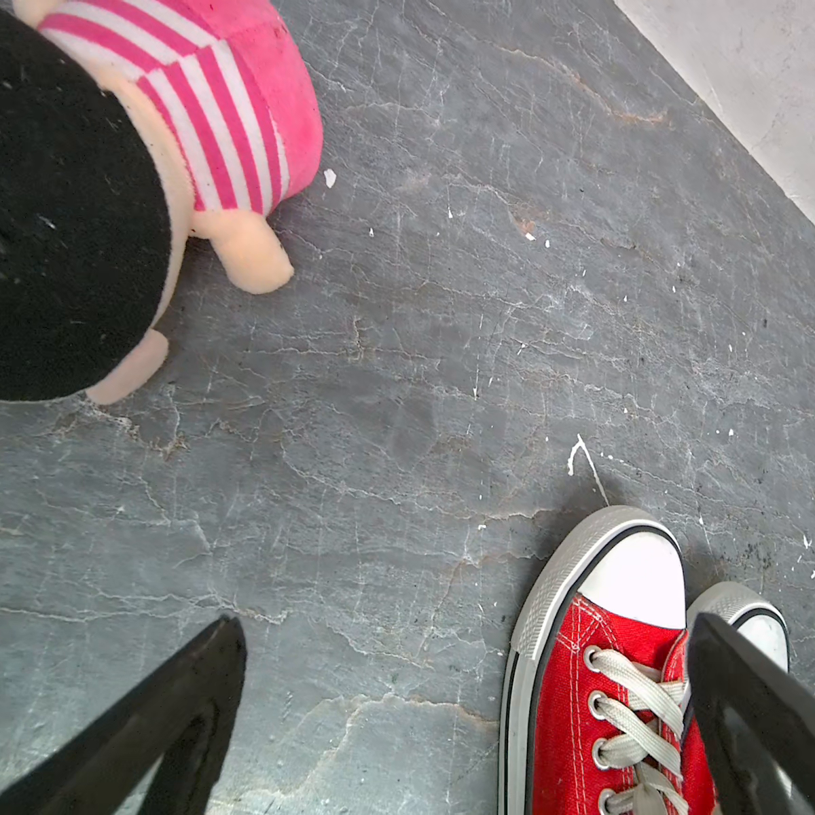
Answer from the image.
**left/right + up/down from the gripper's centerline to the white shoelace seen at (x=655, y=697)
Tell me briefly.**
That's 8.4 cm to the right and 11.8 cm down.

**Estimate how far from the lens the white shoelace seen at (x=655, y=697) is. Tell me briefly.**
20.3 cm from the camera.

